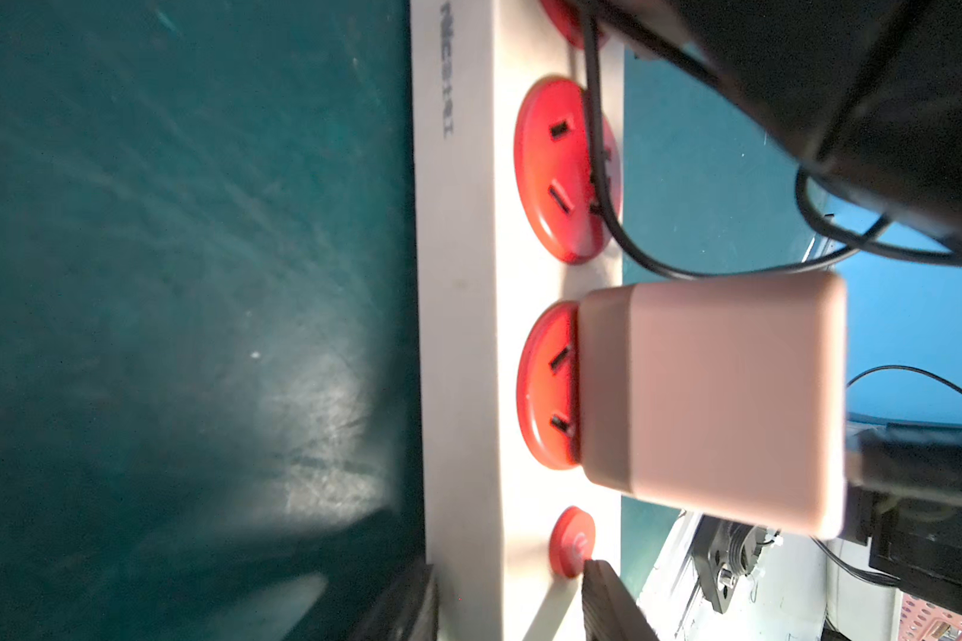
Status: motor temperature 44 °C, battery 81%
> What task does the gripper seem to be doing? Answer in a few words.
Possibly pressing the power strip's button
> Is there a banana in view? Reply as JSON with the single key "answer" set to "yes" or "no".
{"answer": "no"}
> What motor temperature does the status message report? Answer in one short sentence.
The motor temperature is 44 °C.
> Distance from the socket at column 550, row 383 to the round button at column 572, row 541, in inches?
1.4 in
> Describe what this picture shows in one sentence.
A white power strip with red outlets and a red button lies on a dark green surface, with a pale pink block-shaped plug in one outlet, black cables nearby and gripper tips at the bottom edge.
